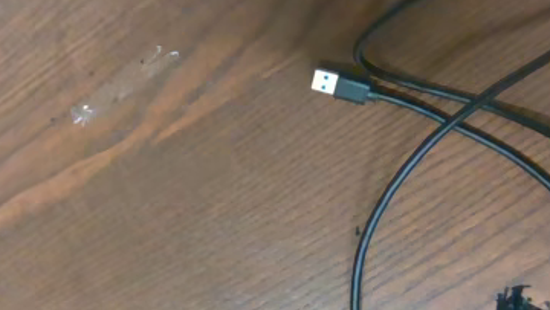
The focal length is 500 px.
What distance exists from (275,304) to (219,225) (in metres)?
0.055

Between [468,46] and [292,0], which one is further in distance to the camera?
[292,0]

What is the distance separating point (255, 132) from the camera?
0.287m

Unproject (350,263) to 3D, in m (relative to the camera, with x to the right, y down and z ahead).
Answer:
(0.040, 0.058, 0.269)

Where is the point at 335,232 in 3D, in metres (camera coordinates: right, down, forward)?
(0.032, 0.043, 0.272)

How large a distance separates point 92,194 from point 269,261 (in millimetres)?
122

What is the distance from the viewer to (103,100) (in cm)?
31.1

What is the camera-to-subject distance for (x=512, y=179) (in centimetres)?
25.7

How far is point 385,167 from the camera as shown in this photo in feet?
0.887

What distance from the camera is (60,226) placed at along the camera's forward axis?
309 millimetres

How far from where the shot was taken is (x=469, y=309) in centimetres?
25.5

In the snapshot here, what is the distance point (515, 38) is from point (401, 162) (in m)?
0.082

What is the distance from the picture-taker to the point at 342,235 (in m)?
0.271

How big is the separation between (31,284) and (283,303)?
169 mm

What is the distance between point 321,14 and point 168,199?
13.9 centimetres

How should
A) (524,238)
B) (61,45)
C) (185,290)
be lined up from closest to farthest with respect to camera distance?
1. (524,238)
2. (185,290)
3. (61,45)

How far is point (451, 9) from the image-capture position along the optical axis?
0.271 meters

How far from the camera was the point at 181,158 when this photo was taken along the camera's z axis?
0.969 feet

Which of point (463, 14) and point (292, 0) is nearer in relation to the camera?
point (463, 14)

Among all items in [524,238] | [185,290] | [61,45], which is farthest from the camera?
[61,45]

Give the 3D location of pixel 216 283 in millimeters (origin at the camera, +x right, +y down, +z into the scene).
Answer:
(-34, 75, 283)

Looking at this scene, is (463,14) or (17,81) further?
(17,81)

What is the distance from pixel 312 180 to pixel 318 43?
0.077m
